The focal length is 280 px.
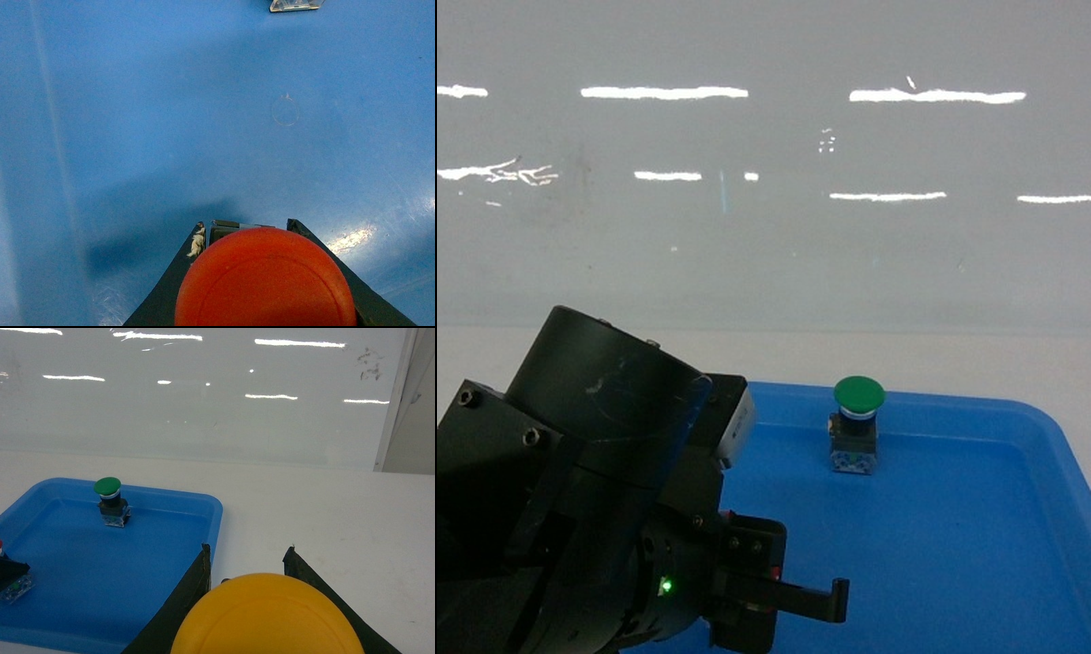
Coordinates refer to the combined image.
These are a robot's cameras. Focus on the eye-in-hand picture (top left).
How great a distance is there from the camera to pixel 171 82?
0.134m

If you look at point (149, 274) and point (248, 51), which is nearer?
point (149, 274)

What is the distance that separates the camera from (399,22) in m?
0.166

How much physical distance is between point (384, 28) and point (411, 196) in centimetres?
10.1

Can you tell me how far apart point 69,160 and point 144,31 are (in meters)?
0.072

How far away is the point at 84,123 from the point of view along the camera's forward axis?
125mm

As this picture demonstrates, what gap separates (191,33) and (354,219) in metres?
0.124

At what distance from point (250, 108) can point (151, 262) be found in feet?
0.282

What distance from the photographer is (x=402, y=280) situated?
134 millimetres

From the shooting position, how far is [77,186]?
0.119 meters

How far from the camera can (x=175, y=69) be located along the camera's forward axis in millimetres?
136

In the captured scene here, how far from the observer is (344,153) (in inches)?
5.57

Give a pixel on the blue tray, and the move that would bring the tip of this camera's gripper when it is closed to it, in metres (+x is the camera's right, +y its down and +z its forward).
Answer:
(137, 122), offset (-0.050, -0.045, 0.028)

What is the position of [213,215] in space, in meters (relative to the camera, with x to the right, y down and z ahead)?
(-0.005, 0.019, 0.120)

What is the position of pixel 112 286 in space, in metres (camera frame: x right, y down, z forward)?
(-0.047, 0.048, 0.113)

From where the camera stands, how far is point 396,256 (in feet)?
0.444

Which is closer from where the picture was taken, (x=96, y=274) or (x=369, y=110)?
(x=96, y=274)

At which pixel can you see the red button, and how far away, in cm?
[265, 278], 6.1 cm
